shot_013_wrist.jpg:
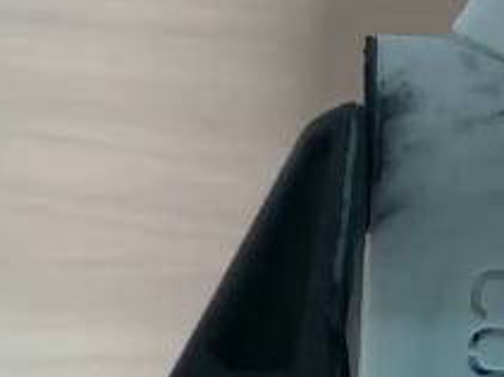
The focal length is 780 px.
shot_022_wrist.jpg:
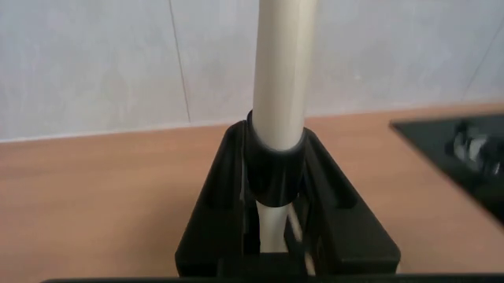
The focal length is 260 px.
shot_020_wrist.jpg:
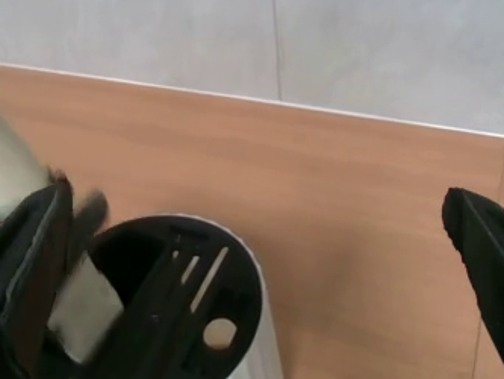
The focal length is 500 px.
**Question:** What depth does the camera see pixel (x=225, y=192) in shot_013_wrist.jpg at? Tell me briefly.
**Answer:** It's 295 millimeters away.

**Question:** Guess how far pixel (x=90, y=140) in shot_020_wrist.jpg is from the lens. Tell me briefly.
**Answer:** Maybe 811 millimeters.

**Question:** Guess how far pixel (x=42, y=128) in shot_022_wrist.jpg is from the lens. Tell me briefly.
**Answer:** Approximately 615 millimeters.

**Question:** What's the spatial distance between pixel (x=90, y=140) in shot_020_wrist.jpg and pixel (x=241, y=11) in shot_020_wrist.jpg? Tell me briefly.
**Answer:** Roughly 326 millimeters in a straight line.

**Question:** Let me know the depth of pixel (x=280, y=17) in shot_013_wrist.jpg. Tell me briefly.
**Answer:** Somewhere near 312 millimeters.

